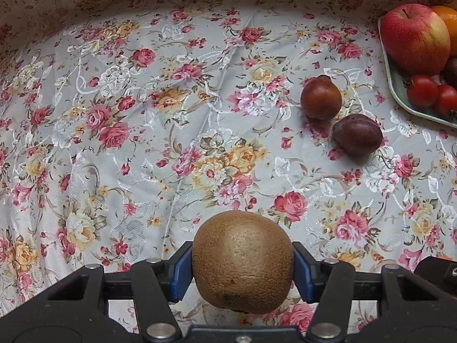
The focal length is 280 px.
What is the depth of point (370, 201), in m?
0.216
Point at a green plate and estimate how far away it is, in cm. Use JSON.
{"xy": [397, 79], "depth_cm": 24.7}
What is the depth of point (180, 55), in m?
0.250
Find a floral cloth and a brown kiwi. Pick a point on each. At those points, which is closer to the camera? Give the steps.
Floral cloth: at (124, 82), depth ~ 24.1 cm
Brown kiwi: at (243, 264), depth ~ 11.8 cm
Compare the depths: 11.8 < 24.1
Closer to the camera: brown kiwi
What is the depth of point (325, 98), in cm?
21.1
